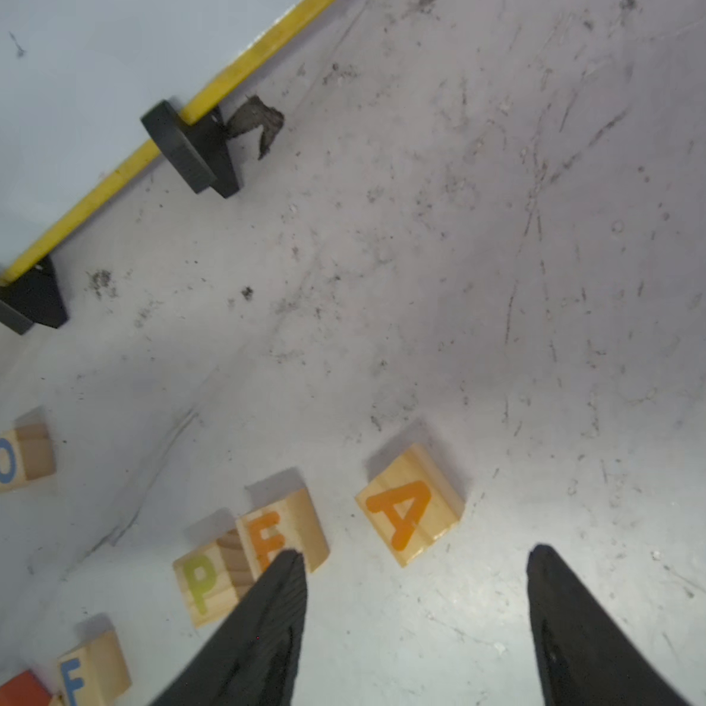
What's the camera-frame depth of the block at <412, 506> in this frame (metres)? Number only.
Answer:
0.147
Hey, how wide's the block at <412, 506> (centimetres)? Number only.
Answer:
3.2
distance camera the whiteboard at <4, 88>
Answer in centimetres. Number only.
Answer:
15.8
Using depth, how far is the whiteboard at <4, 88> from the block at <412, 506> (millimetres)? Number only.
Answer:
221
